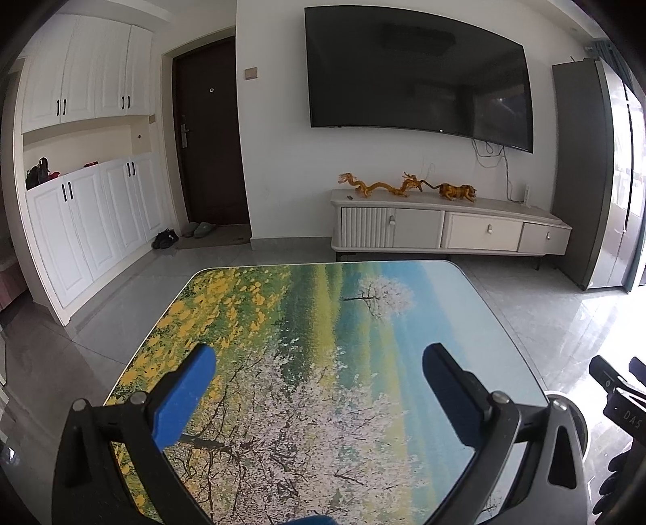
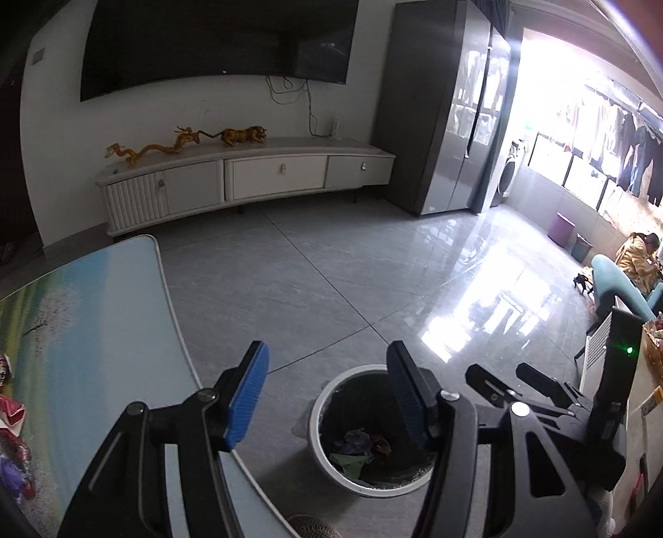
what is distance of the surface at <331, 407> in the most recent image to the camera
The camera is 0.45 meters from the surface at <331, 407> in the most recent image.
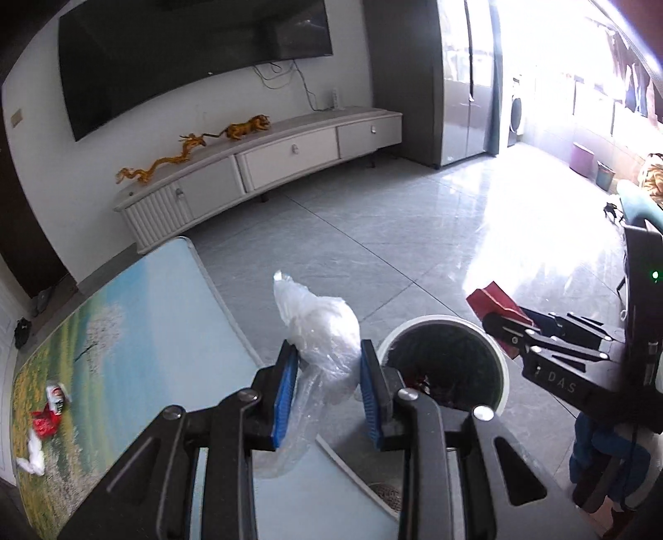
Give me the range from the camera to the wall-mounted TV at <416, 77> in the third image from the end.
The wall-mounted TV at <416, 77> in the third image from the end sits about 1.05 meters away.
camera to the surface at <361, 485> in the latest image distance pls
0.13 meters.
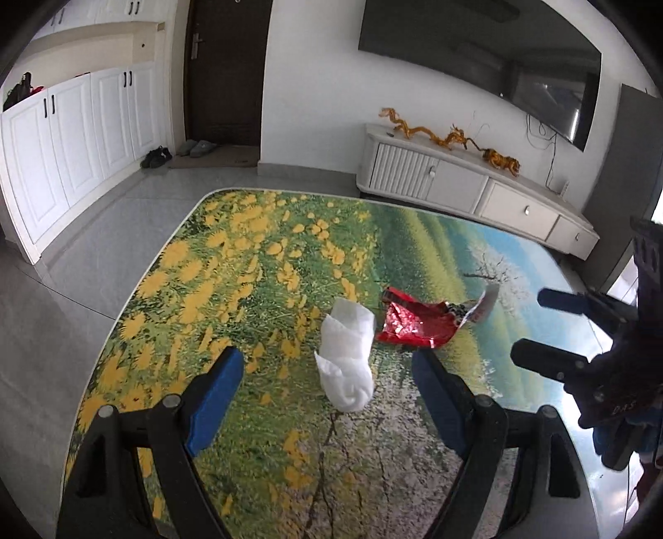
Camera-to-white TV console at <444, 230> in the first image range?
I'd estimate 1.29 meters.
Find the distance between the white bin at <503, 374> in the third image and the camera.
Close to 0.34 meters.
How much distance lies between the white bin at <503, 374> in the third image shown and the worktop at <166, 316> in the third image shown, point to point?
The distance is about 0.52 meters.
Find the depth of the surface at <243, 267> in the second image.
Somewhere near 1.04 meters.
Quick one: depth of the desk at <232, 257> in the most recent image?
Around 0.23 meters.
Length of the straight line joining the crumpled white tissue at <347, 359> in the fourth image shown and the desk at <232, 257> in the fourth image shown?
Approximately 0.15 meters.
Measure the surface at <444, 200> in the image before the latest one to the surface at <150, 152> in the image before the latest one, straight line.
Best guess: 1.63 meters.
